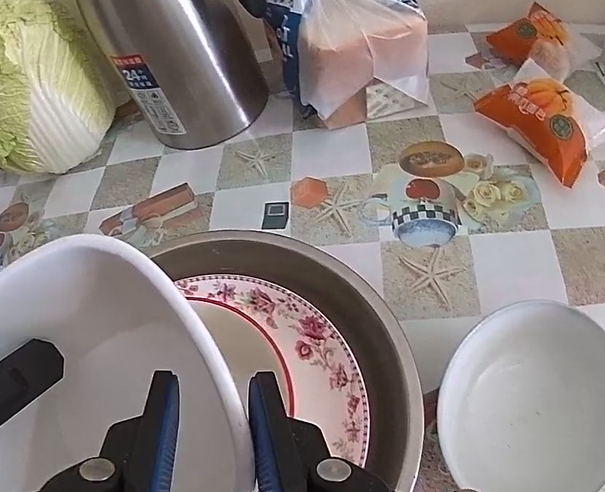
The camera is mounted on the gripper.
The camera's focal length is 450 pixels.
**Question:** Along the viewing direction, how far away is the spot at (x=565, y=183)? (in cm) No need to be exact.
**Answer:** Depth: 30 cm.

**Question:** What's the distance to the spot at (x=584, y=171) from the camera position? (in cm) No need to be exact.
**Answer:** It's 32 cm away.

**Question:** Tell me the distance from the camera to the spot at (x=547, y=6). (in cm) No need to be exact.
**Answer:** I'd say 41 cm.

**Question:** Tell me the distance from the camera to the spot at (x=484, y=140). (in cm) No need to be exact.
**Answer:** 35 cm or so.

**Question:** How far off is the spot at (x=419, y=24) from whoever took this picture? (in cm) No need to be exact.
**Answer:** Around 31 cm.

**Question:** What's the straight distance from the spot at (x=584, y=171) over to the spot at (x=383, y=377)? (in cm) No need to be exact.
**Answer:** That's roughly 25 cm.

**Question:** What's the distance from my viewpoint to the spot at (x=438, y=363)? (in cm) No need to be exact.
**Answer:** It's 27 cm away.

**Question:** Give the depth of the spot at (x=383, y=377) relative to the camera. (in cm) No need to be exact.
**Answer:** The camera is 22 cm from the spot at (x=383, y=377).

